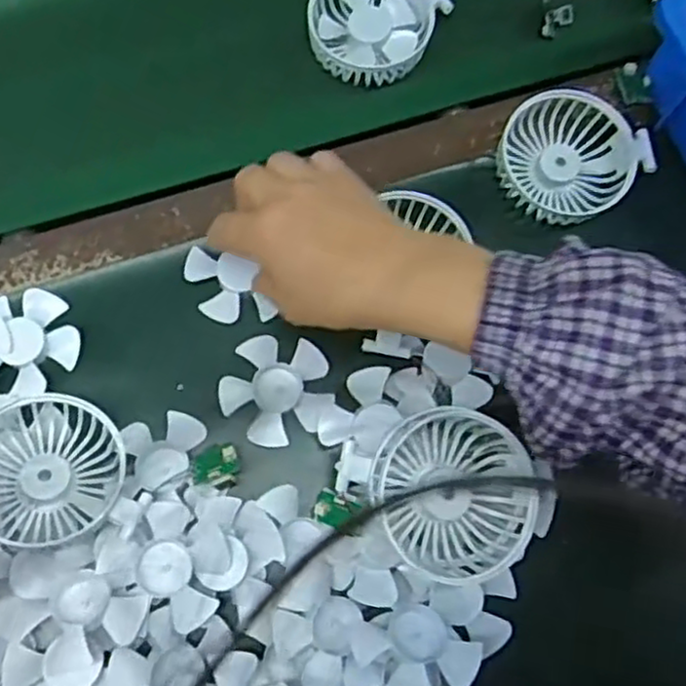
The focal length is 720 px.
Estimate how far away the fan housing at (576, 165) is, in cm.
49.1
